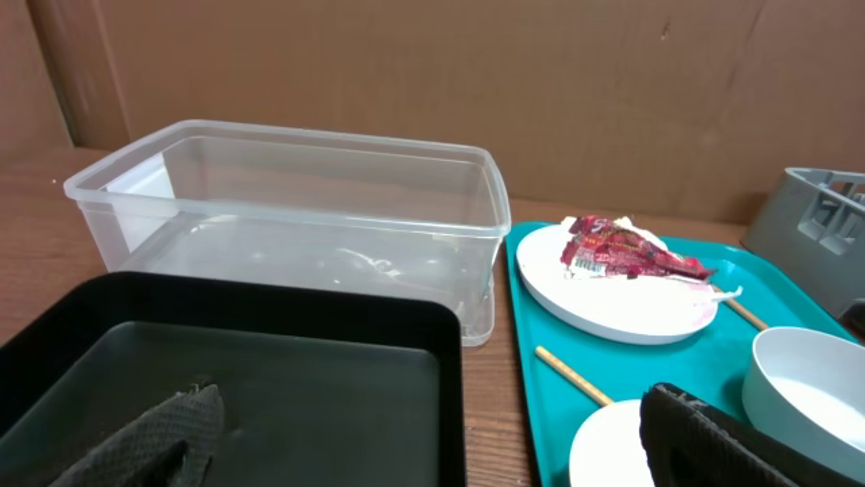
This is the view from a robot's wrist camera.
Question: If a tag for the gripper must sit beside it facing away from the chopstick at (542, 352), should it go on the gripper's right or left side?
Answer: Left.

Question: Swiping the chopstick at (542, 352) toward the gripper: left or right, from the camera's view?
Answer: Left.

